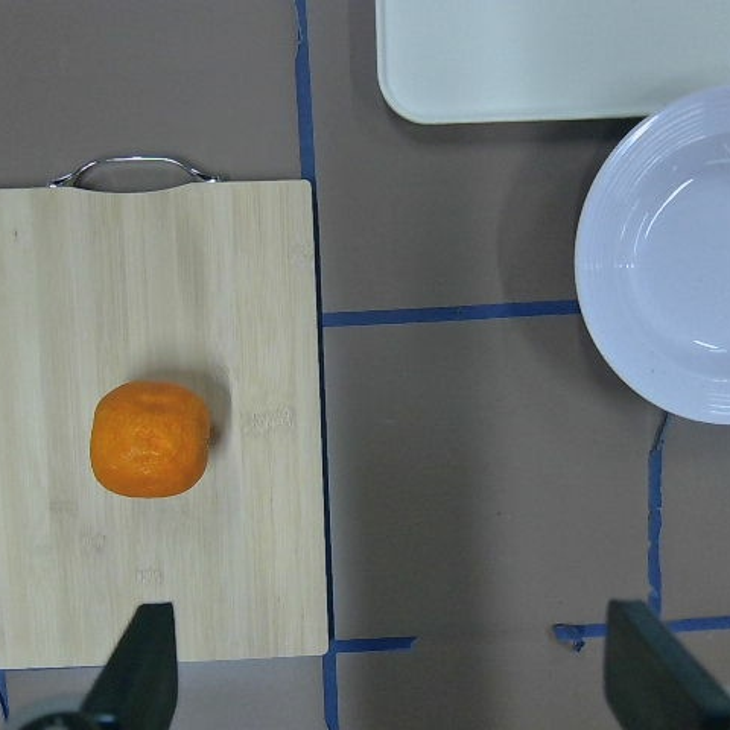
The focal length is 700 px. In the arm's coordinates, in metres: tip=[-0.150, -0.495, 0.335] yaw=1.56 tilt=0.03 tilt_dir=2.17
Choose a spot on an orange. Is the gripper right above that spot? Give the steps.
Orange: pixel (151, 426)
Spot straight below the gripper: (337, 406)
Offset right in the picture ≈ -0.116 m
Offset up in the picture ≈ -0.001 m
Picture right, in the arm's axes = (cos(yaw), sin(yaw)) = (cos(1.56), sin(1.56)) = (0.011, 1.000)
Picture up, in the arm's axes = (-sin(yaw), cos(yaw)) = (-1.000, 0.011)
Move = offset right · picture right + offset up · picture up = -0.116 · (0.011, 1.000) + (-0.001) · (-1.000, 0.011) = (0.000, -0.116) m
Goal = tip + move = (-0.150, -0.495) + (0.000, -0.116) = (-0.150, -0.611) m
Length of the move = √(0.000² + (-0.116)²) = 0.116 m
Lined up (within 0.02 m)? 0.116 ≥ 0.02, so no
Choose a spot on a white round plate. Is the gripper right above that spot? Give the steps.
White round plate: pixel (695, 251)
Spot straight below the gripper: (337, 406)
Offset right in the picture ≈ 0.250 m
Offset up in the picture ≈ 0.107 m
Picture right, in the arm's axes = (cos(yaw), sin(yaw)) = (cos(1.56), sin(1.56)) = (0.011, 1.000)
Picture up, in the arm's axes = (-sin(yaw), cos(yaw)) = (-1.000, 0.011)
Move = offset right · picture right + offset up · picture up = 0.250 · (0.011, 1.000) + 0.107 · (-1.000, 0.011) = (-0.104, 0.251) m
Goal = tip + move = (-0.150, -0.495) + (-0.104, 0.251) = (-0.254, -0.244) m
Length of the move = √((-0.104)² + 0.251²) = 0.272 m
Lined up (within 0.02 m)? 0.272 ≥ 0.02, so no
